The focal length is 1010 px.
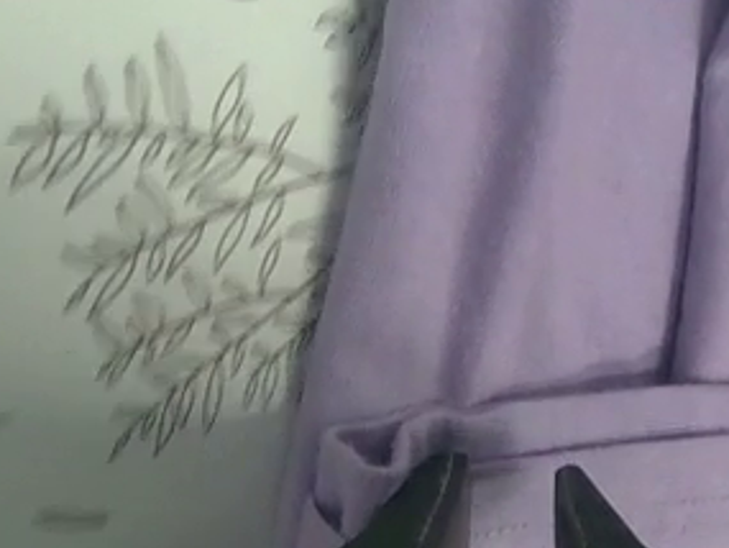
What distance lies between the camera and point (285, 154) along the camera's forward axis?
0.121m

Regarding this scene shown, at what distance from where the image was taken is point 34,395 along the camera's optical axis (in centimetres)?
11.1

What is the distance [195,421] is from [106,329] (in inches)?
0.70

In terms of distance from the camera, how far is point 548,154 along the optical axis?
13.8 cm

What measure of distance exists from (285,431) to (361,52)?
0.049m

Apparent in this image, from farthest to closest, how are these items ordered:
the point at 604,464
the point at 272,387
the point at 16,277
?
the point at 604,464 > the point at 272,387 > the point at 16,277

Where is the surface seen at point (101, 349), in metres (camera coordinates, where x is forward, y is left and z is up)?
(0.114, 0.028, -0.008)

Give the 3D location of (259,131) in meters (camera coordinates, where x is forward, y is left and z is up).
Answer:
(0.117, 0.011, 0.016)

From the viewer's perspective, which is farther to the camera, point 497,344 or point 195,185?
point 497,344

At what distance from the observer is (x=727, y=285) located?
0.168 meters

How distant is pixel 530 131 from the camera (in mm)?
135

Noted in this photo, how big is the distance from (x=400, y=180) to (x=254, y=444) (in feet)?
0.127

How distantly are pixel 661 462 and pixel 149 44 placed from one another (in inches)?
4.61

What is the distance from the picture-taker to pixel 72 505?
0.118 m

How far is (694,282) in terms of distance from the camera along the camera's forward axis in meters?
0.170

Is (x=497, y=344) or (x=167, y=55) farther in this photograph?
(x=497, y=344)

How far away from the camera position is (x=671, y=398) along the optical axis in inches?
6.74

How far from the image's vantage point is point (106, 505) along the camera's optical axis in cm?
12.1

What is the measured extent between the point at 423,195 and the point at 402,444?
0.114ft

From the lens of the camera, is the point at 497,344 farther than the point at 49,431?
Yes

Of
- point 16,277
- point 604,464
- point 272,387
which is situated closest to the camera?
point 16,277

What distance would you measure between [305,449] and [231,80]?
4.9 cm

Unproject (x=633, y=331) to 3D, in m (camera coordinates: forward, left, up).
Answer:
(0.168, -0.046, -0.010)
